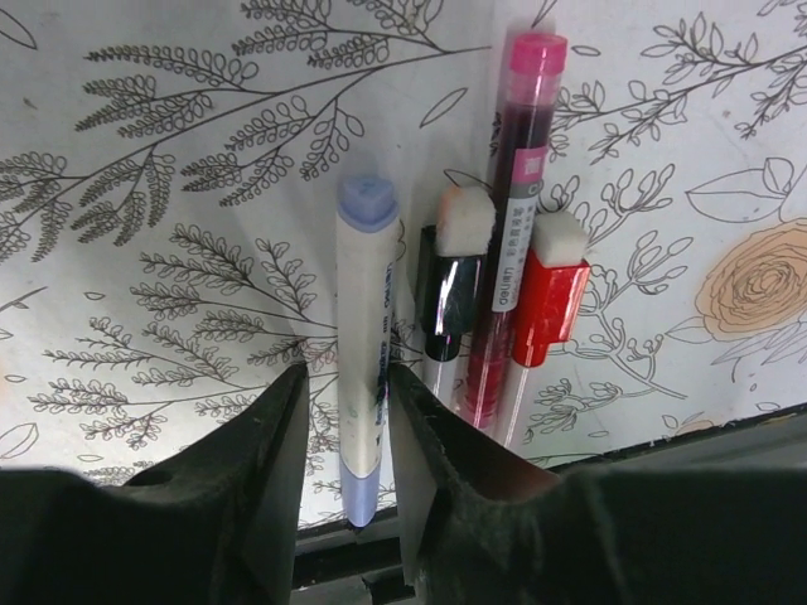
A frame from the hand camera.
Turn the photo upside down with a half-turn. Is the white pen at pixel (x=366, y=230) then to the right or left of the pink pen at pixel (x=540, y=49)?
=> right
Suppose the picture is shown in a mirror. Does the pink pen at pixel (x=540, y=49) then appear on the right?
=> no
